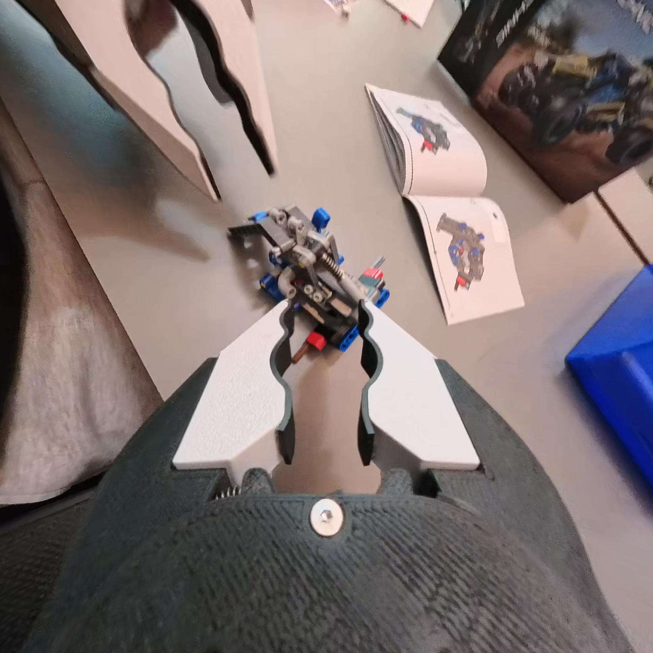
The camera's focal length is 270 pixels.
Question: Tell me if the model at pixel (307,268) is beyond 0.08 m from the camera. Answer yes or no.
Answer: Yes

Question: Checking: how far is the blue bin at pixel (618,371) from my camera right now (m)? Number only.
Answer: 0.230

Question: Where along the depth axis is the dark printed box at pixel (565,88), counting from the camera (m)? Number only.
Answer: 0.293

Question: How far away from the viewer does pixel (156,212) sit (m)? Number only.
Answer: 0.184

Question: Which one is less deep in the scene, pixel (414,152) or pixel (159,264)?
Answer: pixel (159,264)

